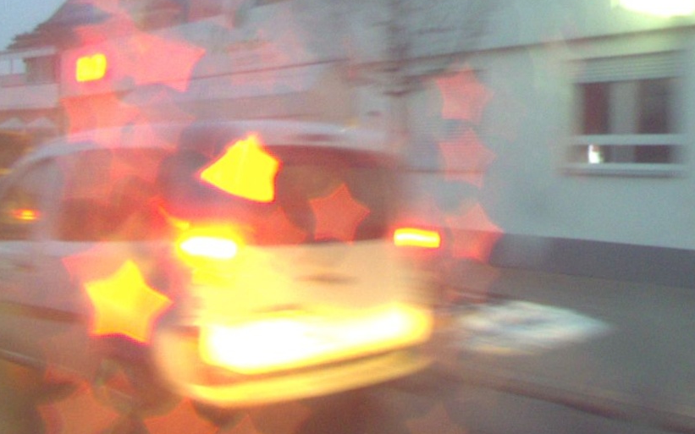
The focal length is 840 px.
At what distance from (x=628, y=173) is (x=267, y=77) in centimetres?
858

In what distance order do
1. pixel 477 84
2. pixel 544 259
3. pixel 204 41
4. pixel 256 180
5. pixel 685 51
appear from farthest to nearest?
1. pixel 204 41
2. pixel 477 84
3. pixel 544 259
4. pixel 685 51
5. pixel 256 180

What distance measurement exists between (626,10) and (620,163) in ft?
6.60

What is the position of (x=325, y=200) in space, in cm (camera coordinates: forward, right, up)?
(589, -14, 11)

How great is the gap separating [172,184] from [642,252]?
286 inches

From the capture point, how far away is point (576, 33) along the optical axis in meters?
11.3

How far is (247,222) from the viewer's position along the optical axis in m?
4.51

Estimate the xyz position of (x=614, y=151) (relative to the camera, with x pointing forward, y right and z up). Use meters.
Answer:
(11.00, 3.59, 0.85)

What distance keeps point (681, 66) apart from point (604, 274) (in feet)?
9.57

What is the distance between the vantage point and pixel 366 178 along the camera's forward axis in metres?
5.22

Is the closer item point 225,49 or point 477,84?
point 477,84

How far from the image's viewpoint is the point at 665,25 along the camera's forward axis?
10.2 m

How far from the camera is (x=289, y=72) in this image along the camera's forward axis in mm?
16523

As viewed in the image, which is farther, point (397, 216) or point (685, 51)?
point (685, 51)

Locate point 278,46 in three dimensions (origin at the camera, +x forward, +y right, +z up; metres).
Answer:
(17.64, -1.37, 3.39)

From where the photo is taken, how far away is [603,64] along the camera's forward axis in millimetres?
11124

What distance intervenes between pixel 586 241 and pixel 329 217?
723 centimetres

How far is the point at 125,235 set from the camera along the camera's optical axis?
4.93 m

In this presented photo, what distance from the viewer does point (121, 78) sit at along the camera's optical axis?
24.2 metres

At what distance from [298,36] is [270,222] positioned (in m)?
13.0

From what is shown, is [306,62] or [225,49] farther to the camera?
[225,49]

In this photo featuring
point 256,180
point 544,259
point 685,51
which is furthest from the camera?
point 544,259

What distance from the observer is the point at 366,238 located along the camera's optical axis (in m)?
5.12
